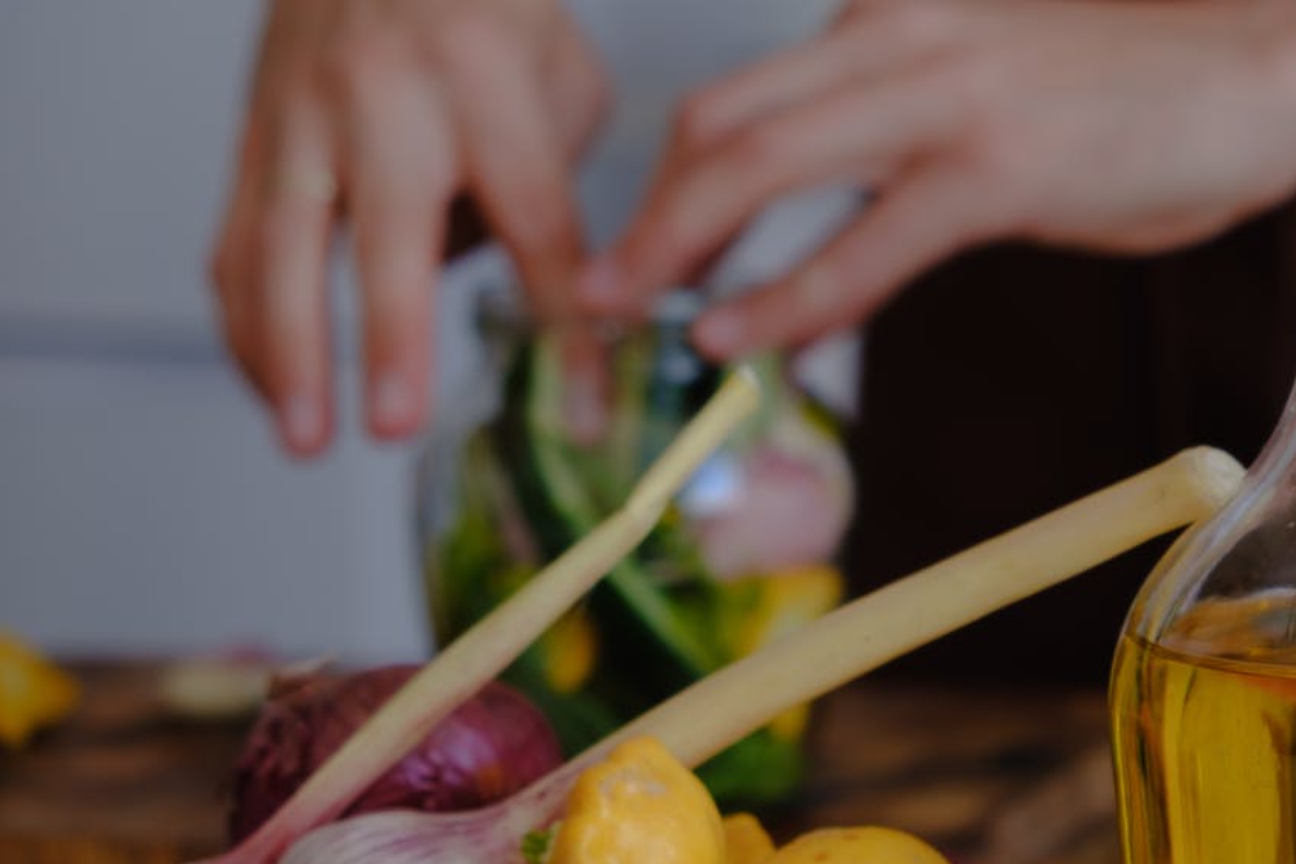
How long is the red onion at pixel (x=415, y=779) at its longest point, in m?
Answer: 0.069 m.
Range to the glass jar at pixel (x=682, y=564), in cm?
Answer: 93.9 cm.
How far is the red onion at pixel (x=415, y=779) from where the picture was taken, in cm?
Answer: 62.2 cm.
